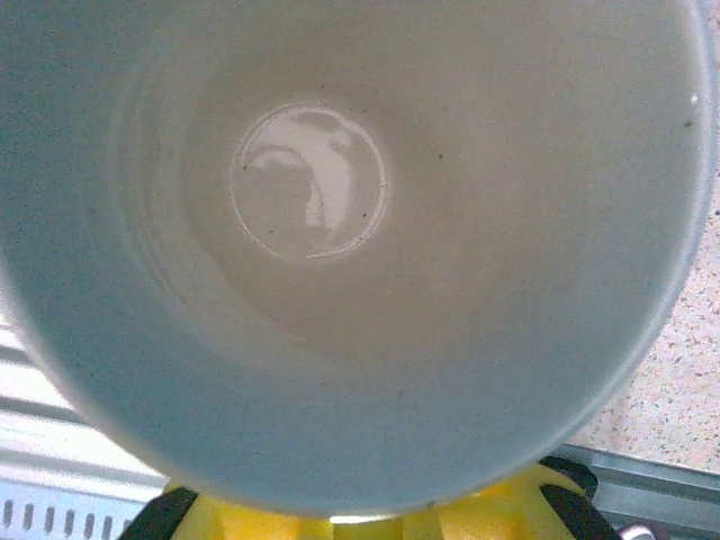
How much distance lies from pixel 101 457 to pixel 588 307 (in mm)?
278

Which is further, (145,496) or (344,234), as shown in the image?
(145,496)

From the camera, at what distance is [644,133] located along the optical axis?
65 millimetres

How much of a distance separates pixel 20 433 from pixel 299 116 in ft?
0.768

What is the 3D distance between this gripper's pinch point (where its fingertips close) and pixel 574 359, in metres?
0.047

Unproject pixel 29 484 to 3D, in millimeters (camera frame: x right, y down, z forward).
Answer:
(-190, 120, 249)

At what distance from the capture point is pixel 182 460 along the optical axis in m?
0.053

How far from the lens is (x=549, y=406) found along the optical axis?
0.062 meters

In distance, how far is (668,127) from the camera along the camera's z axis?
6.2cm

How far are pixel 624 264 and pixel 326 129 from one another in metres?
0.144

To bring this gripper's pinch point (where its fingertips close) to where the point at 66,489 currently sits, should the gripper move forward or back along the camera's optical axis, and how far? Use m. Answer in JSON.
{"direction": "forward", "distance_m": 0.159}

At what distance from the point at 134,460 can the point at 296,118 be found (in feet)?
0.701

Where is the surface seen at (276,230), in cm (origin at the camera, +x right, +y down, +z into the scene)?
(-3.7, -1.9, 19.1)

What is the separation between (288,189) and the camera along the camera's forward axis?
18.9 cm

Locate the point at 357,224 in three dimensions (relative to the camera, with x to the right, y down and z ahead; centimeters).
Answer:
(-0.2, -2.2, 19.4)

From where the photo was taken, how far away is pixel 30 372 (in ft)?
0.777

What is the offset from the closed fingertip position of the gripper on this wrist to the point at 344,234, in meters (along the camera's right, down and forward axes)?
(-0.009, -0.052, 0.101)

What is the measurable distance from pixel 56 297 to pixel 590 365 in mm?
72

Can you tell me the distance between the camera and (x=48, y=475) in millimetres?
250

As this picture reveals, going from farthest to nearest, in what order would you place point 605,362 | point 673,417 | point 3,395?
1. point 673,417
2. point 3,395
3. point 605,362

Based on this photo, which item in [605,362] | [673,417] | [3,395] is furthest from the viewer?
[673,417]

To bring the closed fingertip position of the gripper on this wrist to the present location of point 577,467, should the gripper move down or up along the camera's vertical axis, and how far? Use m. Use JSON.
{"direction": "down", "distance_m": 0.084}

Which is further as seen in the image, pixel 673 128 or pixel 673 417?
pixel 673 417

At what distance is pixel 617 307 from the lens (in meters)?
0.063

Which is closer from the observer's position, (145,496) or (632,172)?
(632,172)

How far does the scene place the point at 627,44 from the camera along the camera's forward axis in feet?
0.212

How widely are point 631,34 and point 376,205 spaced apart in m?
0.132
